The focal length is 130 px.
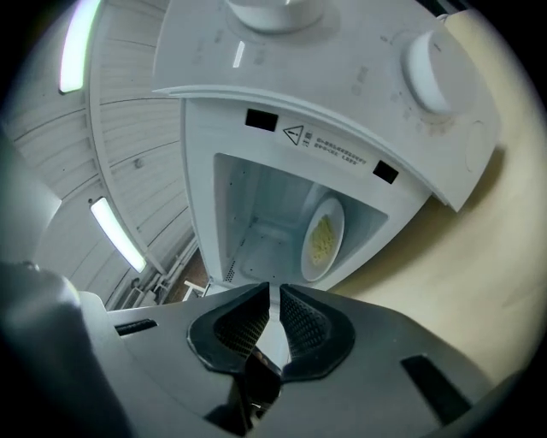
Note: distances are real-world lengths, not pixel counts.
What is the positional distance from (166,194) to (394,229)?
111.18 inches

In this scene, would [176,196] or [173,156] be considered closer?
[173,156]

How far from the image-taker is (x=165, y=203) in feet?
6.456

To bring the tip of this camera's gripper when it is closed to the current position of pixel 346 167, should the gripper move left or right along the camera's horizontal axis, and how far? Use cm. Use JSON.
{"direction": "right", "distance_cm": 6.3}

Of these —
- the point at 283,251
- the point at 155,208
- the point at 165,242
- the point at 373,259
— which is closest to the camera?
the point at 373,259

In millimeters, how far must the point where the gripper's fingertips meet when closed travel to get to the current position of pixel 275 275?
249

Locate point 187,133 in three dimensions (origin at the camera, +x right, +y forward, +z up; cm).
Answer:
(-7.3, 8.6, 7.1)

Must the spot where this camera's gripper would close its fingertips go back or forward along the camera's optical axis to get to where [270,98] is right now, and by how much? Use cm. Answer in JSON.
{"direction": "back", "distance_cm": 4.7}

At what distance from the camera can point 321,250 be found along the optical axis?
0.657 feet

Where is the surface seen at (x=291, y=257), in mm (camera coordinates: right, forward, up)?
(55, 387, -122)

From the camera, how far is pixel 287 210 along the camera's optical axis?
1.486 feet

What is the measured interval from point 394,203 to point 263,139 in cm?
13.1

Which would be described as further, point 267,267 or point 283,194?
point 283,194

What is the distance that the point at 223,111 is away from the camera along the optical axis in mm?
73

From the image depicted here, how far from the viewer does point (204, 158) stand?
10.0 cm

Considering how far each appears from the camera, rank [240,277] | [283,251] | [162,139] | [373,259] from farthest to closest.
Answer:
[162,139], [283,251], [240,277], [373,259]

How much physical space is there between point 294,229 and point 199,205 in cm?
37.6

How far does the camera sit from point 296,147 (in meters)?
0.086

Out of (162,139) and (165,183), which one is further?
(165,183)

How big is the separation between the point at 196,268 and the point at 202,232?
9.464 ft

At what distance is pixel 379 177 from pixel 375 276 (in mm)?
153

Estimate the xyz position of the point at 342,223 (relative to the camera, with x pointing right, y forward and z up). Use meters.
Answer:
(0.090, 0.159, -0.008)

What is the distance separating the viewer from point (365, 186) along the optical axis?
9.5cm

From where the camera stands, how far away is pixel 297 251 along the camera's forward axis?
39.2 cm

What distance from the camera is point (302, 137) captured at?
81mm

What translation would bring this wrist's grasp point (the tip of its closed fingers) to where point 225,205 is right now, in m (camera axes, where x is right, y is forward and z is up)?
(-0.056, 0.055, 0.069)
